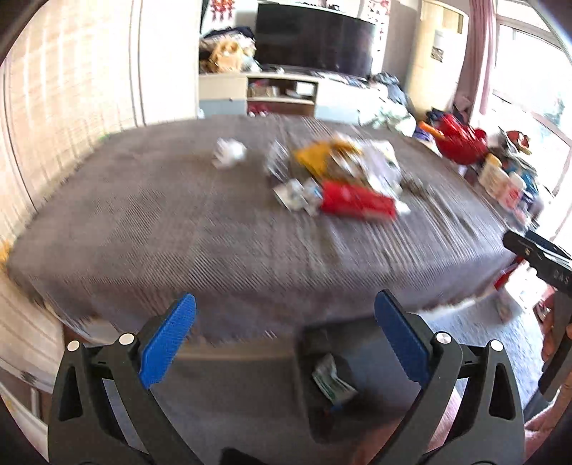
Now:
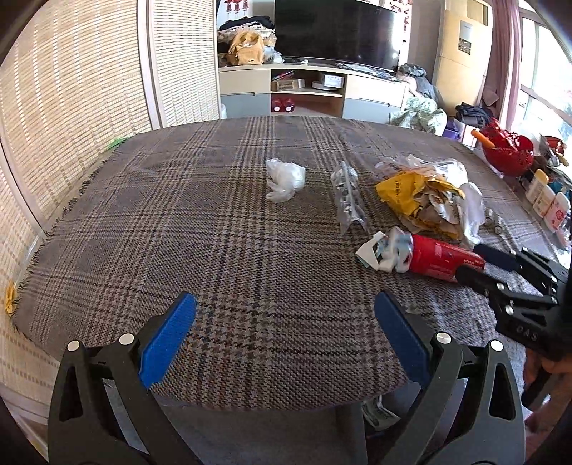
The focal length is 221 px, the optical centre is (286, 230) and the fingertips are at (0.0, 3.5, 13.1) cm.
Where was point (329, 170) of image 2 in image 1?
[268, 150]
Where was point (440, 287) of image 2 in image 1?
[345, 223]
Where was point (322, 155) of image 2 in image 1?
[267, 140]
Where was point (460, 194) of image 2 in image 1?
[363, 154]
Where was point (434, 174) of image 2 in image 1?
[339, 141]
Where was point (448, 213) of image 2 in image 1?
[352, 169]
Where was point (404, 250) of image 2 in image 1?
[313, 193]
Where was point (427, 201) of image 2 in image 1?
[332, 160]
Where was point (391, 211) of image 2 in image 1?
[311, 174]
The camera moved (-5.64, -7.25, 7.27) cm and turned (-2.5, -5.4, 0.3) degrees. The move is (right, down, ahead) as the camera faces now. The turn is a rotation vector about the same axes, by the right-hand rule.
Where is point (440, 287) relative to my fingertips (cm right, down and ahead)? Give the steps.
In image 1: (345, 223)
Lens distortion: too large to triangulate
Depth ≈ 16.7 cm
Right of the camera ≈ 14.7 cm
Down from the camera ≈ 5.5 cm
From the fingertips = (right, down, depth) - fingertips = (14.7, 5.5, 16.7) - (0.0, 3.5, 13.1) = (14.7, 2.0, 3.6) cm
Between the fingers? no
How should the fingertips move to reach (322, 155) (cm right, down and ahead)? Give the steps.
In image 1: (267, 140)
Lens distortion: too large to triangulate
Depth ≈ 32.8 cm
Right of the camera ≈ 5.6 cm
Down from the camera ≈ -11.8 cm
From the fingertips = (right, down, depth) - fingertips = (5.6, -11.8, 32.8) - (0.0, 3.5, 13.1) = (5.6, -15.3, 19.7) cm
Between the fingers? no
